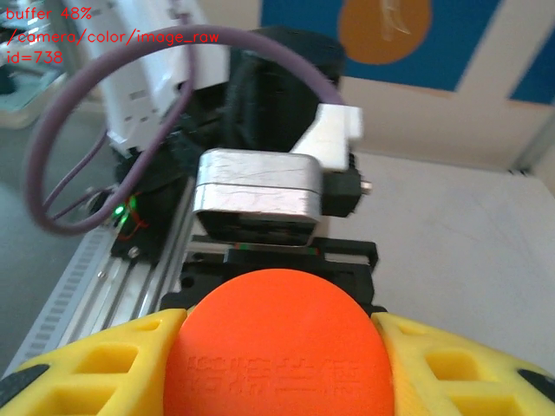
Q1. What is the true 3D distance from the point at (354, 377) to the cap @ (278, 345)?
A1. 1.7 cm

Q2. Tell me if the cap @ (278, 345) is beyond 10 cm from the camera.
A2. no

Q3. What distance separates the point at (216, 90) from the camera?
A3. 26.4 cm

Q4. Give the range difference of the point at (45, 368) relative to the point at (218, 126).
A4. -19.4 cm

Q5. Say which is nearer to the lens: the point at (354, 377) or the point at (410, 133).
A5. the point at (354, 377)

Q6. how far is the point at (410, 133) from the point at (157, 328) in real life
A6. 79.9 cm

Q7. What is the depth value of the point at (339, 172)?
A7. 12.5 cm

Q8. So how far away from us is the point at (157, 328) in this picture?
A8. 7.6 cm

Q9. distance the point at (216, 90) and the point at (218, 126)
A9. 3.2 cm

